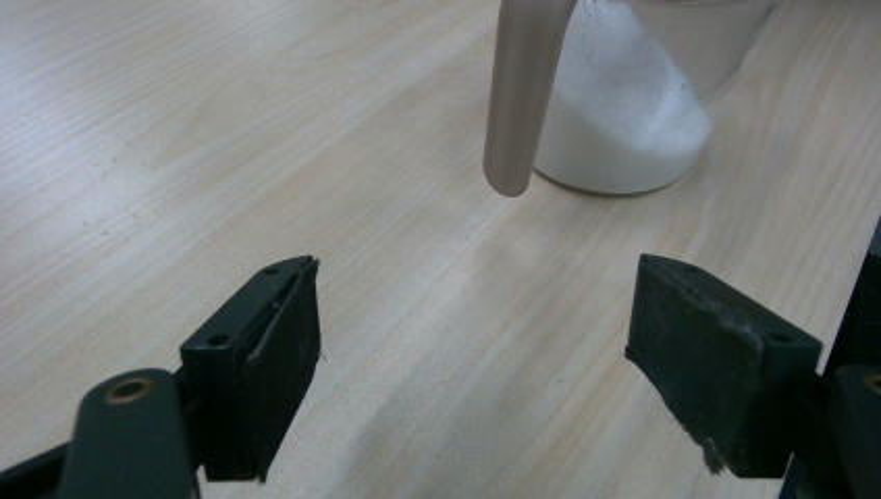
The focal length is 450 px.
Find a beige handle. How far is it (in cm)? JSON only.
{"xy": [532, 46], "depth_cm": 10.8}
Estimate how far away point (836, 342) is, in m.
0.138
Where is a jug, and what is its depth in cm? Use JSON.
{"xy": [649, 55], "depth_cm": 13.2}
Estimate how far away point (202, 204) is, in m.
0.178
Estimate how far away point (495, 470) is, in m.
0.120
